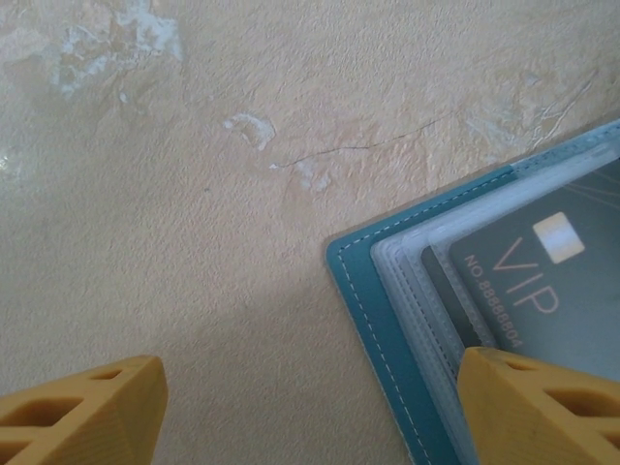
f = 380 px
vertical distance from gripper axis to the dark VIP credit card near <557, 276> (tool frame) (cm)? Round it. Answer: up by 2 centimeters
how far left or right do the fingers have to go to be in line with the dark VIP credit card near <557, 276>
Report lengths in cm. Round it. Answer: right by 6 centimeters
